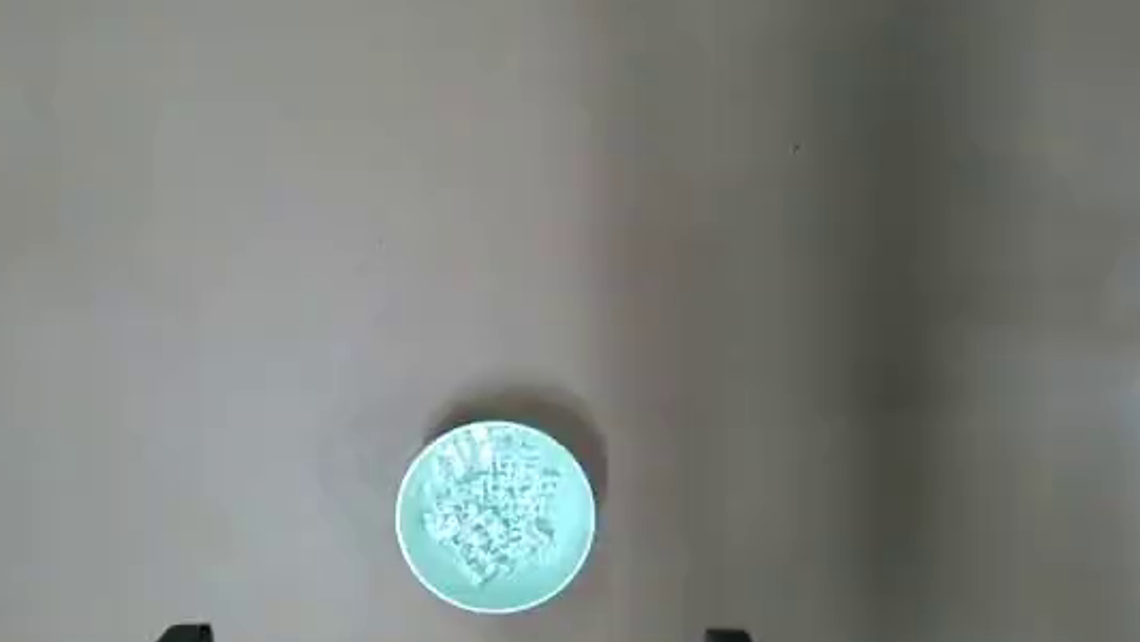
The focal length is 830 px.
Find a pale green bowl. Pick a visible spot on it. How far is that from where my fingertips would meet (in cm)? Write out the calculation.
Where the fingertips would meet: pixel (464, 640), depth ≈ 15.6 cm
Pale green bowl: pixel (540, 578), depth ≈ 59.0 cm
Ahead = object depth − fingertip depth = 59.0 − 15.6 = 43.4 cm
Right of the fingertips ≈ 3.1 cm
Down from the fingertips ≈ 9.7 cm
Straight-line distance = √(ahead² + right² + down²) = √(43.4² + 3.1² + 9.7²) = 44.6 cm
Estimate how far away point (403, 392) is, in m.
0.607
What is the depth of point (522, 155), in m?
0.585
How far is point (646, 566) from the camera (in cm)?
62.6
